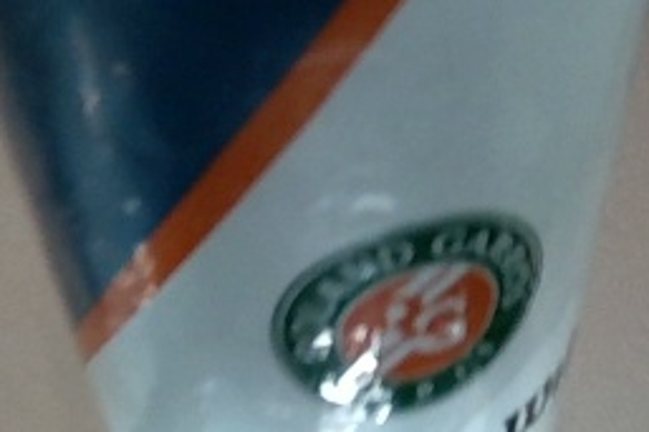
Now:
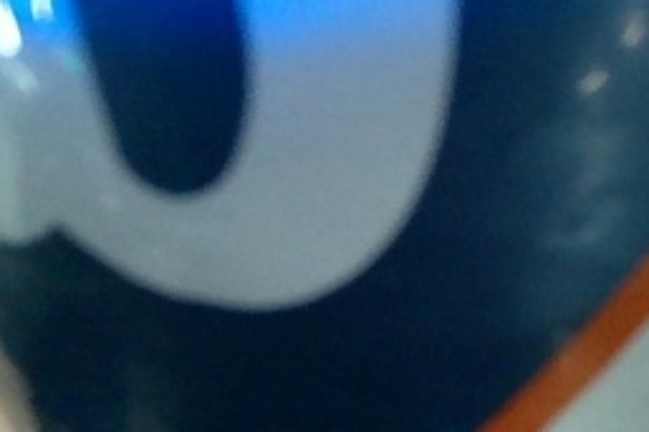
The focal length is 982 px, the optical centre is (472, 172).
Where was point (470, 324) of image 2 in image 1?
moved
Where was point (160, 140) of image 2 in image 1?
moved
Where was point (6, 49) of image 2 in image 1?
out of view
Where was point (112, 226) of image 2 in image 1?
moved
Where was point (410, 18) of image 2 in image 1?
out of view
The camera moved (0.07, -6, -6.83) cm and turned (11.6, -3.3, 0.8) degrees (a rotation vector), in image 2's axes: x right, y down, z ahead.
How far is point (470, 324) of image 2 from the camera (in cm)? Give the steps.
Same point in image 1: it moved, so can't triangulate
Estimated depth ≈ 10.0 cm
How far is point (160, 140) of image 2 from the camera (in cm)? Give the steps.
Same point in image 1: it moved, so can't triangulate
Estimated depth ≈ 10.8 cm
